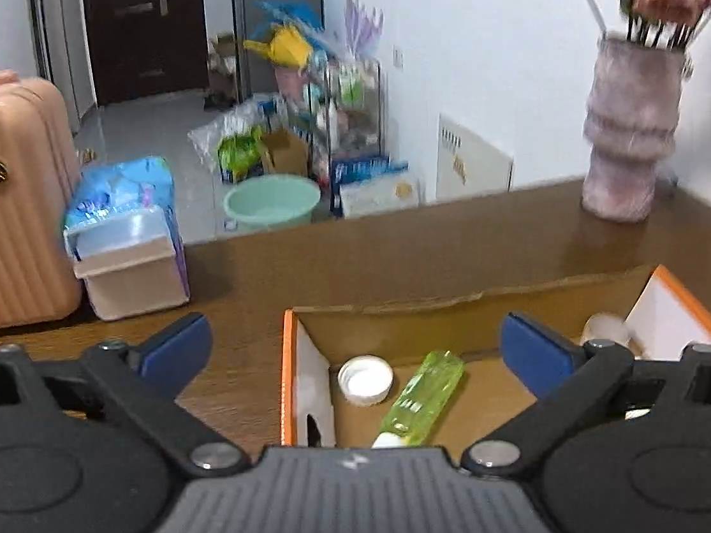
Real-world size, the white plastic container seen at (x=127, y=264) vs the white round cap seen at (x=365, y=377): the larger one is the white plastic container.
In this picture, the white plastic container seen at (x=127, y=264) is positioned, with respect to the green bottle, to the left.
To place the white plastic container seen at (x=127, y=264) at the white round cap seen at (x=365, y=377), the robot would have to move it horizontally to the right in the image.
